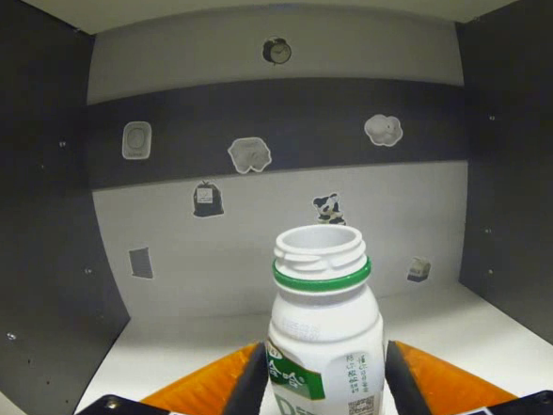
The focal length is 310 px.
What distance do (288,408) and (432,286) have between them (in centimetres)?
35.9

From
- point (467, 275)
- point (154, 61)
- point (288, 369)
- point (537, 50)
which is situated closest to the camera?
point (288, 369)

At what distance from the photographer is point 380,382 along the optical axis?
0.105 m

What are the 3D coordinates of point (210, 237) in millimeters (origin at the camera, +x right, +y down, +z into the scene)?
(-80, 40, 354)

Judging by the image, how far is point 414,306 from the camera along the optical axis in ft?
1.162

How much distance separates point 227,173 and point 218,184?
18 mm

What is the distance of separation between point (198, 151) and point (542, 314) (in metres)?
0.439

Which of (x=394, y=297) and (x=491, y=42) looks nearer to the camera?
(x=491, y=42)

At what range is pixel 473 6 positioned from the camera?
0.226 m

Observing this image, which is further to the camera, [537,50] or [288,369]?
[537,50]

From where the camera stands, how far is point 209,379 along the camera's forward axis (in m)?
0.106

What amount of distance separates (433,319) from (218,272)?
0.277m

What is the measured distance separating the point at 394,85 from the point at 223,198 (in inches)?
10.17

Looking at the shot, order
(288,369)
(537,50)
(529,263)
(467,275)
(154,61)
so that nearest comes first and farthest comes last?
1. (288,369)
2. (537,50)
3. (529,263)
4. (154,61)
5. (467,275)

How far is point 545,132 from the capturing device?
7.83 inches

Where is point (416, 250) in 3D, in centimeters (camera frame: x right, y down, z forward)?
(19.0, 6.9, 37.8)

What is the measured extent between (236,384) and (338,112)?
31.8 centimetres

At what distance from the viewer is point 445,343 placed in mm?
260

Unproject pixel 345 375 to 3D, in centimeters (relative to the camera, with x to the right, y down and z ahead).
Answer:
(2.3, 7.3, 9.6)

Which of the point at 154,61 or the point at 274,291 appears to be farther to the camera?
the point at 274,291

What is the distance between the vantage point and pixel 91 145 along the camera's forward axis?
31.6 cm

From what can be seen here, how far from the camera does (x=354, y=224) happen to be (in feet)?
1.187

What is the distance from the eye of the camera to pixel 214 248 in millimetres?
358
